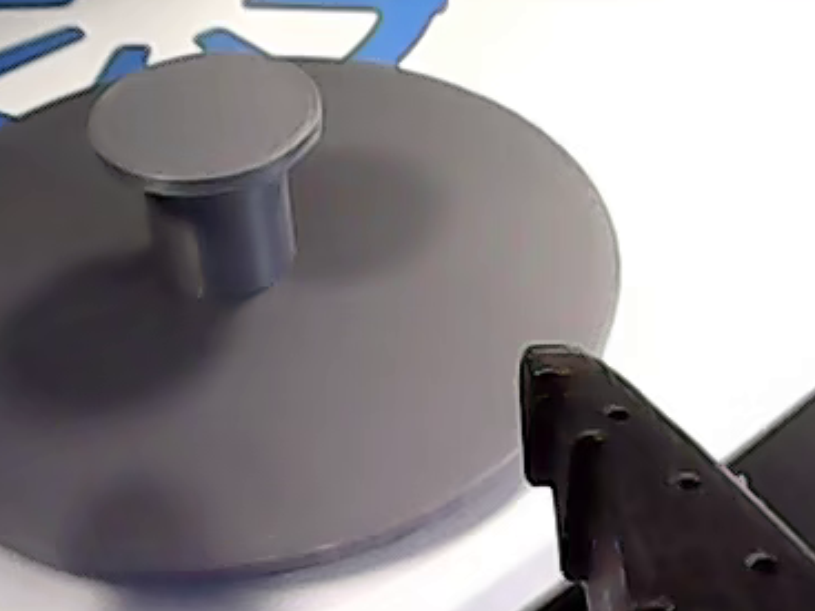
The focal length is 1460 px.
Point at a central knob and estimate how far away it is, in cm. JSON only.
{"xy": [207, 129], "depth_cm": 16.1}
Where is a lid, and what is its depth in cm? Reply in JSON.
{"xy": [363, 245], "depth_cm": 17.6}
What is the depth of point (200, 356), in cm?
16.0
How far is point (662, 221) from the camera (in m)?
0.183
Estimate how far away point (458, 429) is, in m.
0.149
